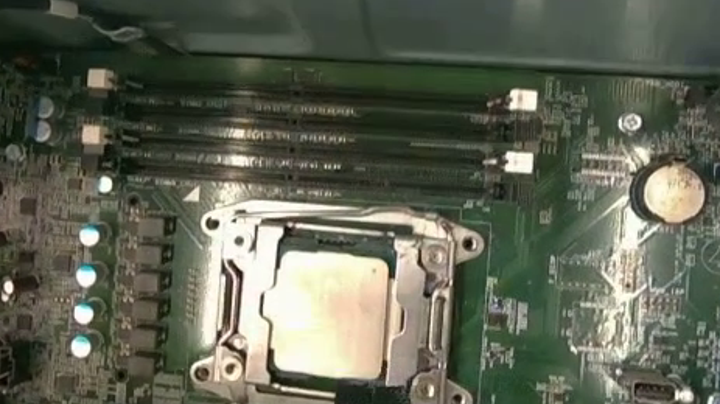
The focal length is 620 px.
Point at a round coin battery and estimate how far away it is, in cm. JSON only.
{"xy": [671, 193], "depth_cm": 20.9}
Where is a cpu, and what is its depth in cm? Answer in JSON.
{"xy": [328, 314], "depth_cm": 21.9}
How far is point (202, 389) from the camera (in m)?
0.232
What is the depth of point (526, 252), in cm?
22.0
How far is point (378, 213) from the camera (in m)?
0.224
